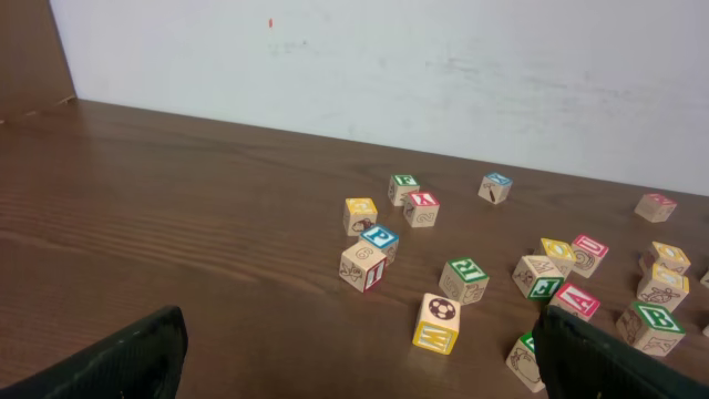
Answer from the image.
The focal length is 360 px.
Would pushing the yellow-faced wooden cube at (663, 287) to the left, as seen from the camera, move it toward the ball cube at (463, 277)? yes
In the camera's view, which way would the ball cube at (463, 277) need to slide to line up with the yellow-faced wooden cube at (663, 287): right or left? right
